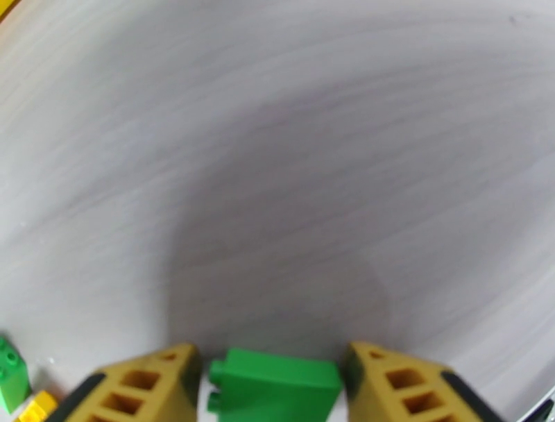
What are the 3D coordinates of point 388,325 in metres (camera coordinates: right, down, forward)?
(0.039, 0.038, 0.087)

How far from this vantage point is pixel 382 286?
0.09 meters

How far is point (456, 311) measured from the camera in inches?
3.36

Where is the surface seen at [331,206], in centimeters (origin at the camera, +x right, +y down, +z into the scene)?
(1.6, -0.2, 8.2)

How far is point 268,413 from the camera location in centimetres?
7.5

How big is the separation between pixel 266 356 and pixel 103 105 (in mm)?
101

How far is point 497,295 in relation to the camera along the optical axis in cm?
8.4

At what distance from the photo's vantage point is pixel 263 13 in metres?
0.08

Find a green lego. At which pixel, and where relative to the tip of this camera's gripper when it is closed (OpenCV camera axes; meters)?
(278, 386), offset (-0.001, 0.002, -0.016)

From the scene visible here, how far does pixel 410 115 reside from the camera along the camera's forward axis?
0.256 feet

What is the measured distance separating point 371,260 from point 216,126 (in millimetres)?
61

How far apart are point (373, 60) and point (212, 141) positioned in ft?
0.18

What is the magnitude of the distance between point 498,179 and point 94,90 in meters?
0.15

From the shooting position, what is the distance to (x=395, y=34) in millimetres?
75

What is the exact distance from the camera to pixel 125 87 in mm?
80
